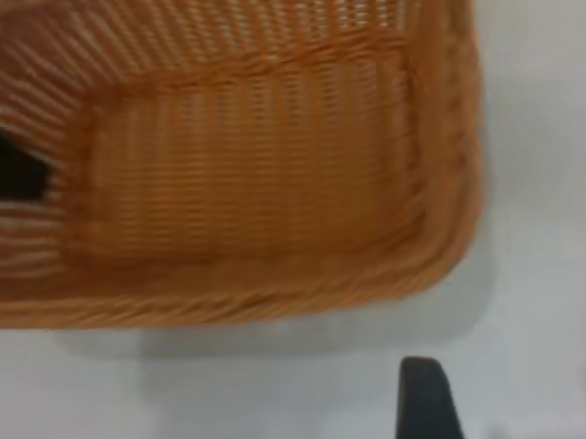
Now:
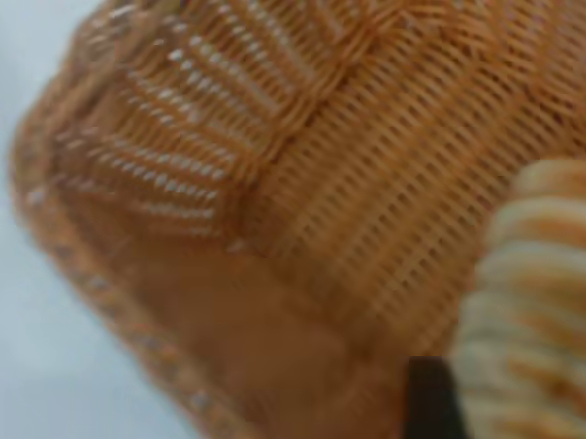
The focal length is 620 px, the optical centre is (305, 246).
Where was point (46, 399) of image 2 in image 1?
[60, 374]
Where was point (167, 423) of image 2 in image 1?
[145, 357]
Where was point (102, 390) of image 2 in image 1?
[98, 353]
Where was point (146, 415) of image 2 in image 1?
[131, 358]
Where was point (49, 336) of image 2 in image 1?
[55, 334]
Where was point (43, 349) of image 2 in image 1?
[52, 343]
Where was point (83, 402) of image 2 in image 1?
[86, 366]
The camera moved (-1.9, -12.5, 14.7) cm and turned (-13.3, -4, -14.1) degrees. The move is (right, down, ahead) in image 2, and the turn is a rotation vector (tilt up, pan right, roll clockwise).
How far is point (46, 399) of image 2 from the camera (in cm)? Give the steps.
In image 1: (60, 374)
Lens distortion: small
With the camera's turn undone = (60, 374) rotated by (13.3, 4, 14.1) degrees = (105, 172)
Shift in y = 172 - 399 = -227 px
Pixels from centre = 172 - 246 = -74 px
Depth = (focal length * move down - pixels from centre * move ahead) / shift = (620 * (-12.5) - (-74) * 14.7) / (-227) = (-7750 - (-1087.8)) / (-227) = -6662.2 / (-227) = 29.3 cm
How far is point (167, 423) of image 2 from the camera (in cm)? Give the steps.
In image 1: (145, 357)
Lens distortion: small
With the camera's turn undone = (145, 357) rotated by (13.3, 4, 14.1) degrees = (187, 177)
Shift in y = 177 - 423 = -246 px
Pixels from centre = 177 - 246 = -69 px
Depth = (focal length * move down - pixels from centre * move ahead) / shift = (620 * (-12.5) - (-69) * 14.7) / (-246) = (-7750 - (-1014.3)) / (-246) = -6735.7 / (-246) = 27.4 cm
